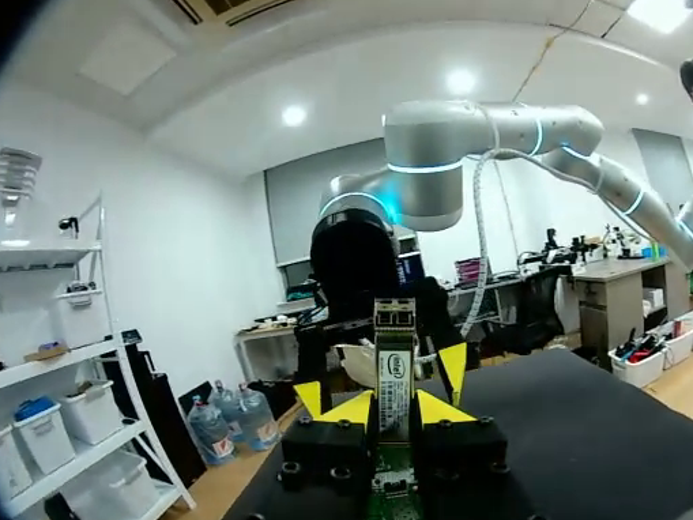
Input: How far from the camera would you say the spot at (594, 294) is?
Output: 1375 millimetres
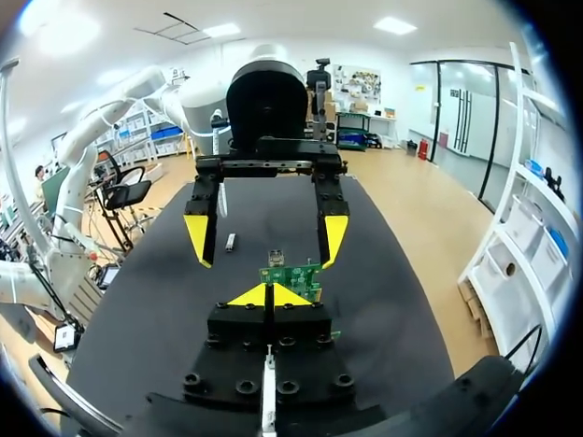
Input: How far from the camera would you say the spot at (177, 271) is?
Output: 356 millimetres
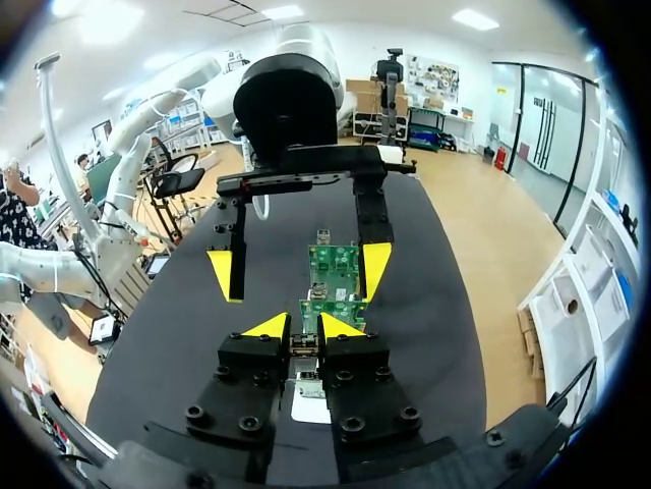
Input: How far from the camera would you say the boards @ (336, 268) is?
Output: 271 millimetres
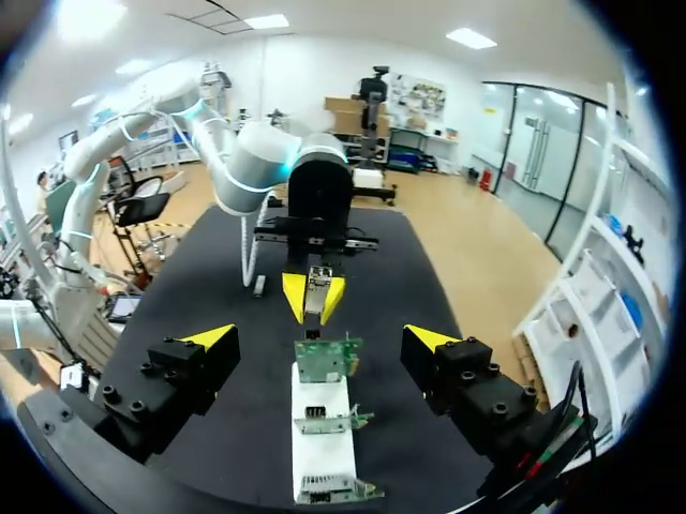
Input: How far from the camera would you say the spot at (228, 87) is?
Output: 2741 millimetres
